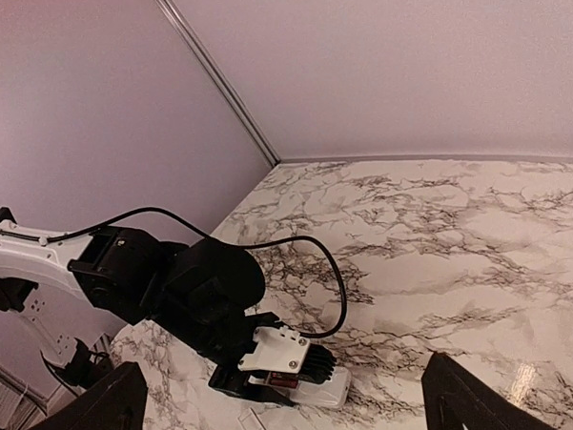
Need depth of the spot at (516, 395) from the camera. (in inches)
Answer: Somewhere near 9.2 inches.
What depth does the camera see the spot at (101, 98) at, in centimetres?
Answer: Its depth is about 70.9 centimetres.
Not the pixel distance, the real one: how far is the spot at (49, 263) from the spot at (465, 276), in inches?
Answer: About 18.9 inches apart.
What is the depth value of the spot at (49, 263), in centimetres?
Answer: Depth: 26.7 centimetres.
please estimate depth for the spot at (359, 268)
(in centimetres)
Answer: The camera is 49.2 centimetres from the spot at (359, 268).
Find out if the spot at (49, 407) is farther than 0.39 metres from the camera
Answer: Yes
